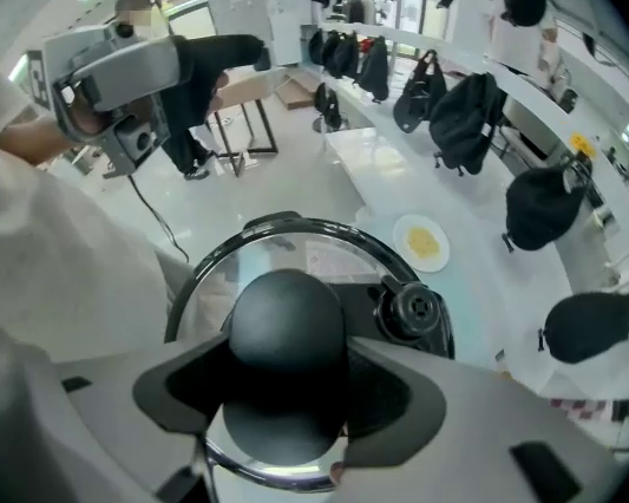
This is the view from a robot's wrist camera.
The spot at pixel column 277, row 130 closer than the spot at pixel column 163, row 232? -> No.
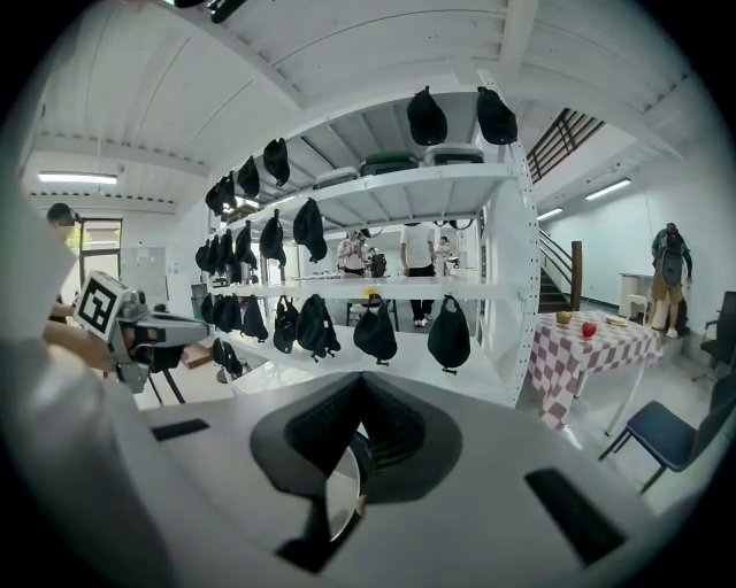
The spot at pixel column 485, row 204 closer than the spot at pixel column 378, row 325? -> No.
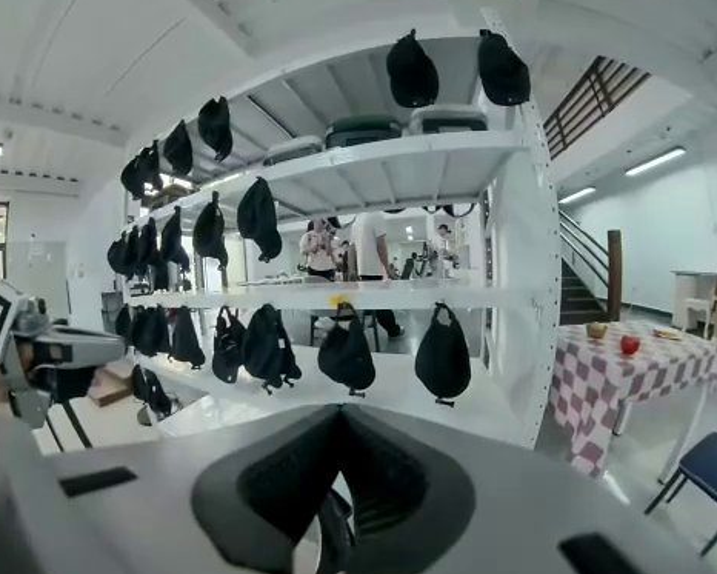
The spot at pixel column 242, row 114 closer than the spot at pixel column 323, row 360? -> No.
